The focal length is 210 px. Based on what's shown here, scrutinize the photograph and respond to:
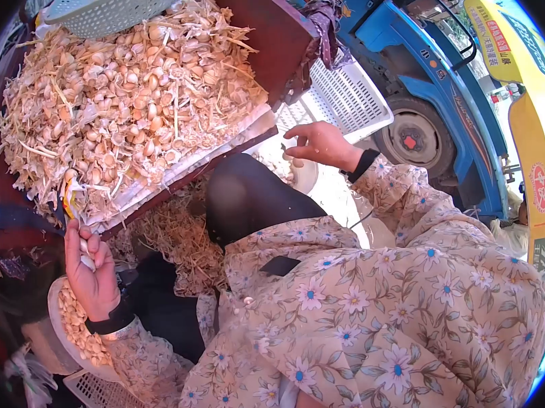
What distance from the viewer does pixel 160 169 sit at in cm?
31.1

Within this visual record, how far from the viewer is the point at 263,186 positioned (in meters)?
0.350

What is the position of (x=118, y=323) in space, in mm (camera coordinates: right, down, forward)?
(-192, 149, 176)

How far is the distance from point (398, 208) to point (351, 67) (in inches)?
28.80

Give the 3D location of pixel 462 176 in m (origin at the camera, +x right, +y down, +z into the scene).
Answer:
(0.898, -0.135, 0.677)

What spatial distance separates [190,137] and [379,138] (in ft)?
3.200

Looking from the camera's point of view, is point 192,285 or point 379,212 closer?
point 379,212

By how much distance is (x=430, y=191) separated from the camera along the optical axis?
250 millimetres

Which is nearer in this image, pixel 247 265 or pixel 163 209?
pixel 247 265

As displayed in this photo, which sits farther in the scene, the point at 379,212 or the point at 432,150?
the point at 432,150

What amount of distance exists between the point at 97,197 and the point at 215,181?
23.1cm

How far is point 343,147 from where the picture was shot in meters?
0.322

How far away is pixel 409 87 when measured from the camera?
0.622 metres

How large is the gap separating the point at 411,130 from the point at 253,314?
3.282 ft

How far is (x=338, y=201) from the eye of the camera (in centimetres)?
88.4

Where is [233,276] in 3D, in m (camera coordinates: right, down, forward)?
(-0.073, 0.136, 0.374)

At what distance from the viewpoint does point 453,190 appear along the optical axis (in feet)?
3.758

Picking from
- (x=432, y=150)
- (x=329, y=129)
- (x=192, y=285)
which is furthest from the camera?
(x=432, y=150)

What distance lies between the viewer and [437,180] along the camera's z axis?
1155mm

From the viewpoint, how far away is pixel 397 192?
26.9 centimetres

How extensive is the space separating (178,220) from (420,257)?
0.717 m

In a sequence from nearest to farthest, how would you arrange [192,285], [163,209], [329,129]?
1. [329,129]
2. [192,285]
3. [163,209]

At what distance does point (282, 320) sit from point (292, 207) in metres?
0.202
